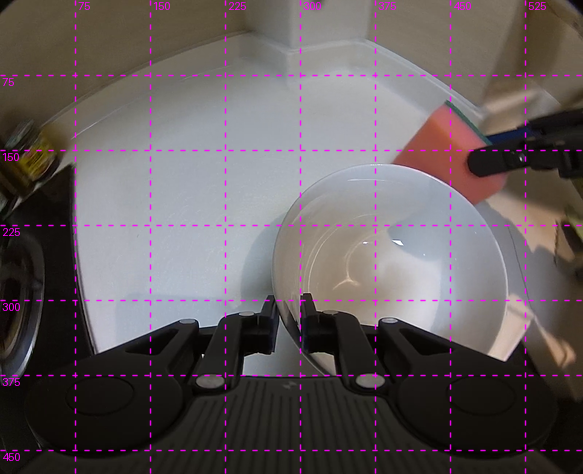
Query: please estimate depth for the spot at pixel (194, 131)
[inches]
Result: 12.9 inches
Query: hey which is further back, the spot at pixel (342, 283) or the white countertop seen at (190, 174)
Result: The white countertop seen at (190, 174)
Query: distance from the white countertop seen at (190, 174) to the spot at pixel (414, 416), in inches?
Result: 11.8 inches
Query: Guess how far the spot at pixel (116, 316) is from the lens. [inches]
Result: 8.3 inches
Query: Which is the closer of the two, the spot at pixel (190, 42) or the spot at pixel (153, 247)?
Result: The spot at pixel (153, 247)
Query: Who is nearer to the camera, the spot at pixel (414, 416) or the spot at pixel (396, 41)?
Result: The spot at pixel (414, 416)
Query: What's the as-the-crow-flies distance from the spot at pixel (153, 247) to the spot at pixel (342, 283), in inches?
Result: 7.0 inches
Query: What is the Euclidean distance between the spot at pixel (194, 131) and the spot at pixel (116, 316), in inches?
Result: 9.7 inches
